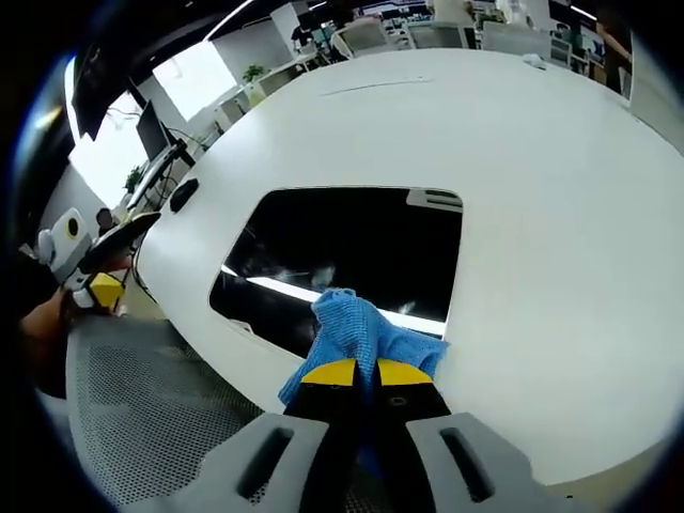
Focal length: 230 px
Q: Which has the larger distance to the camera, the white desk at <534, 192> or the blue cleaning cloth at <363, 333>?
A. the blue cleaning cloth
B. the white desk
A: B
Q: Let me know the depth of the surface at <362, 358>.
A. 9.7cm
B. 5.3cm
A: A
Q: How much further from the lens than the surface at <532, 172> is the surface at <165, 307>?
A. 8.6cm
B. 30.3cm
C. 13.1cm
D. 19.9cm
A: A
